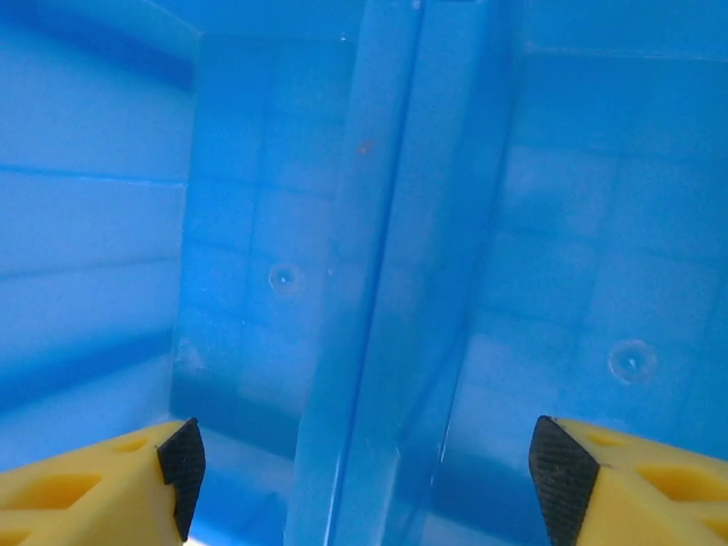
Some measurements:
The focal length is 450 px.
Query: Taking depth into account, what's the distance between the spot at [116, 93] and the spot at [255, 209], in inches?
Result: 2.9
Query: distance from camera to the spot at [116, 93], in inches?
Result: 7.1
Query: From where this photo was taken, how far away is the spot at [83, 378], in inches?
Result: 7.7
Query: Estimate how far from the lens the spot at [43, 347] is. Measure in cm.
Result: 17.5
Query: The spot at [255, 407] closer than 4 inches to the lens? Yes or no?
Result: No.
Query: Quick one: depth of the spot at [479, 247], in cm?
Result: 18.2
